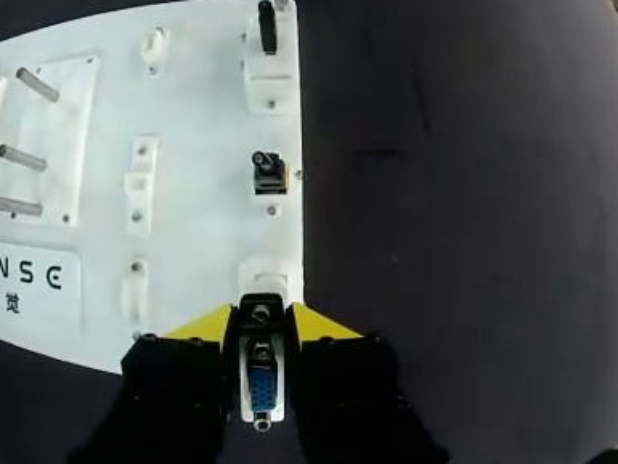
Operator: the depth at the multi-pin plug at (259,382)?
Robot: 4.5 in.
Operator: Checking: how far is the white board at (85,156) from my camera right now?
Robot: 7.1 in.
Operator: Is the separation between the dark plug at (268,172) and the camera under 10 in? (Y/N)
Robot: Y.
Operator: Give me the range from the camera to point (463,368).
Robot: 7.9 in.
